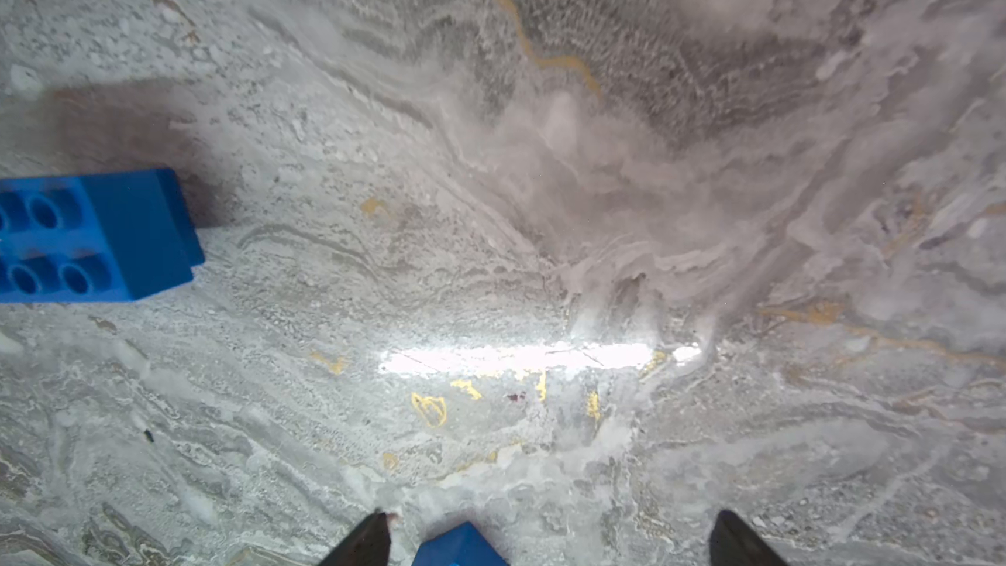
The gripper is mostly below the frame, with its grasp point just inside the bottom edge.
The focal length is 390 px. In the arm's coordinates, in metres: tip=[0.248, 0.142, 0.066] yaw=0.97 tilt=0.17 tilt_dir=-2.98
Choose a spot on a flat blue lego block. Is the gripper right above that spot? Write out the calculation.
Flat blue lego block: pixel (92, 235)
Spot straight below the gripper: (564, 398)
Offset right in the image ≈ -0.122 m
Offset up in the image ≈ 0.061 m
Image right, in the arm's axes = (cos(yaw), sin(yaw)) = (cos(0.97), sin(0.97)) = (0.565, 0.825)
Image up, in the arm's axes = (-sin(yaw), cos(yaw)) = (-0.825, 0.565)
Move = offset right × image right + offset up × image up = -0.122 × (0.565, 0.825) + 0.061 × (-0.825, 0.565) = (-0.119, -0.066) m
Target = tip + move = (0.248, 0.142) + (-0.119, -0.066) = (0.129, 0.076) m
Distance to move = √((-0.119)² + (-0.066)²) = 0.136 m
Lined up (within 0.02 m)? 0.136 ≥ 0.02, so no
